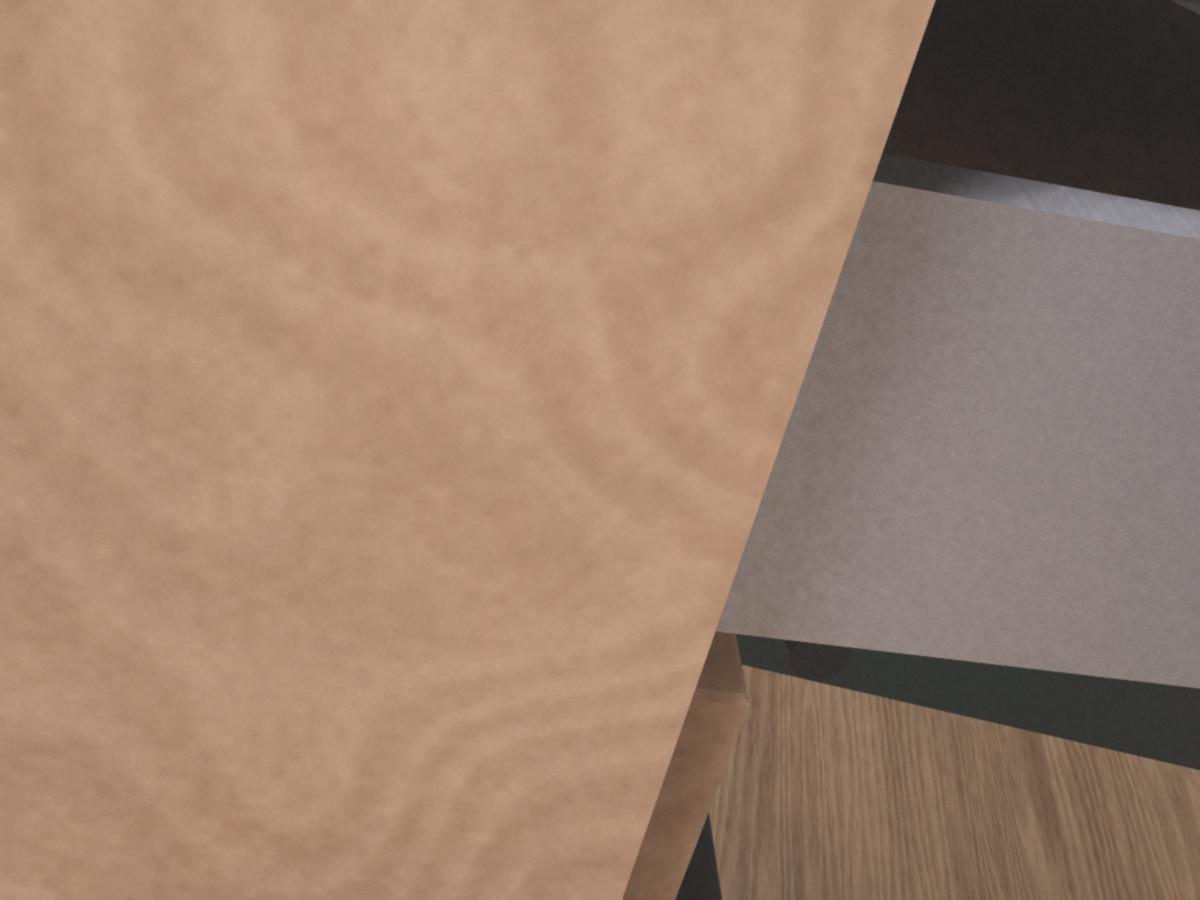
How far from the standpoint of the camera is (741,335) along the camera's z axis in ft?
0.421

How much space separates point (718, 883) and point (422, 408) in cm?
19.4

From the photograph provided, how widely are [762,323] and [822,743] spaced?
42.1cm

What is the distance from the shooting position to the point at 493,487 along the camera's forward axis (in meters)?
0.137

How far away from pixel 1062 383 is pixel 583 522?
0.055 metres

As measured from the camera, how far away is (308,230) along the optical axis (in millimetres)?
119

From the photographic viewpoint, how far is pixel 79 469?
0.133 metres

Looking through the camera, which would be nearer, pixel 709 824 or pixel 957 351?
pixel 957 351

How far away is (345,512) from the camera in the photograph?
0.453 ft

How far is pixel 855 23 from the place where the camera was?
4.38 inches

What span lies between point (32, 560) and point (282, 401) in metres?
0.034

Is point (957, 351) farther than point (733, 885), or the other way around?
point (733, 885)

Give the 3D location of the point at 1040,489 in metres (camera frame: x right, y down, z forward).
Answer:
(0.051, 0.005, 0.157)

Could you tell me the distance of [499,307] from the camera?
12.5 centimetres

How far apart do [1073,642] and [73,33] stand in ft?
0.439

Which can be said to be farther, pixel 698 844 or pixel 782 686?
pixel 782 686

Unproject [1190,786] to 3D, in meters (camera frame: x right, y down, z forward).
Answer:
(0.238, 0.136, 0.547)

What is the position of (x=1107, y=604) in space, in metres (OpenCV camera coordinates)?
(0.063, 0.019, 0.169)

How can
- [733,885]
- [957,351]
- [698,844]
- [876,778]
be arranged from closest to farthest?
1. [957,351]
2. [698,844]
3. [733,885]
4. [876,778]

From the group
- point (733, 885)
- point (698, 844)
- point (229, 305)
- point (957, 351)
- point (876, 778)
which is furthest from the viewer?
point (876, 778)

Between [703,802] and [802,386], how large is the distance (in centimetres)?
6.6

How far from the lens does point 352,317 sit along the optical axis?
12.5 centimetres

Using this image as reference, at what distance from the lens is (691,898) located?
0.287 meters
